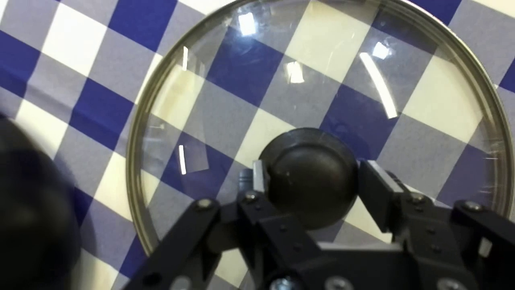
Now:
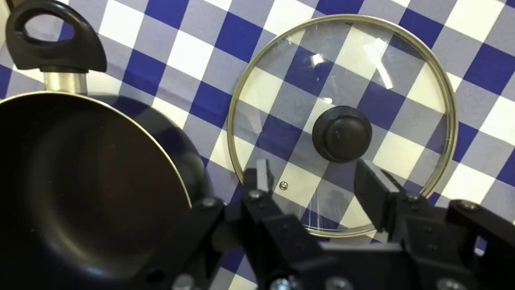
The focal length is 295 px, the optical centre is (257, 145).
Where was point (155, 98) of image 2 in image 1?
[23, 101]
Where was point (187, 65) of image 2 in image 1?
[69, 53]
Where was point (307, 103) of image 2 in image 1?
[247, 121]
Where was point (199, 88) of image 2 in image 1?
[84, 89]
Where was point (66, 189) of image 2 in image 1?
out of view
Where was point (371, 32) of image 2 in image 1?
[354, 9]
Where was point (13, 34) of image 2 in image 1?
out of view
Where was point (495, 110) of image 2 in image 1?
out of view
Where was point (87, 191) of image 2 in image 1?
out of view
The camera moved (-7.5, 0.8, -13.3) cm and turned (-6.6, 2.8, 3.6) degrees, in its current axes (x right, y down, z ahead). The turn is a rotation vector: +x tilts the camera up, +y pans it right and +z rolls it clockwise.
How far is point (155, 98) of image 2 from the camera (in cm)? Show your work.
Same point in image 1: (23, 101)
Lens distortion: small
With the camera's turn undone = (23, 101) rotated by (6.6, -2.8, -3.6) degrees = (-11, 79)
Disparity in x = -11 - 155 = -166 px
Pixels from centre = -11 - 257 = -268 px
Depth = (focal length × move right - pixels from centre × move ahead) / disparity = (295 × (-7.5) - (-268) × (-13.3)) / (-166) = (-2212.5 - 3564.4) / (-166) = -5776.9 / (-166) = 34.8 cm
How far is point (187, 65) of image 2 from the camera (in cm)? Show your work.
Same point in image 1: (69, 53)
Lens distortion: small
With the camera's turn undone = (69, 53) rotated by (6.6, -2.8, -3.6) degrees = (32, 24)
Disparity in x = 32 - 187 = -155 px
Pixels from centre = 32 - 257 = -225 px
Depth = (focal length × move right - pixels from centre × move ahead) / disparity = (295 × (-7.5) - (-225) × (-13.3)) / (-155) = (-2212.5 - 2992.5) / (-155) = -5205 / (-155) = 33.6 cm
